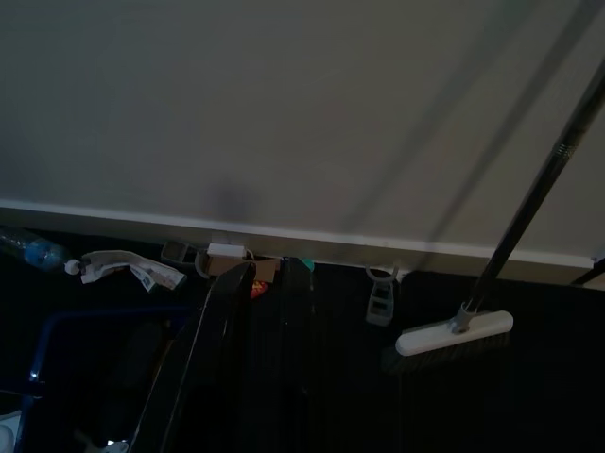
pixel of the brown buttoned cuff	Not in frame
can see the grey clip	Y
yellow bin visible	N
